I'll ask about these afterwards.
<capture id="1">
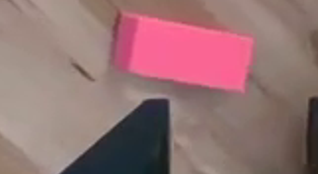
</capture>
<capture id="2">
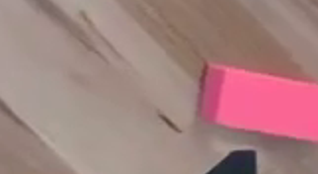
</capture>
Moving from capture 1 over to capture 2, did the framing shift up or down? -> up
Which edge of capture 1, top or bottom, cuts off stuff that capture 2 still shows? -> top
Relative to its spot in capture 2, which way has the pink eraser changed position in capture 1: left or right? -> left
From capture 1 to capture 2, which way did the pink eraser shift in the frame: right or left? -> right
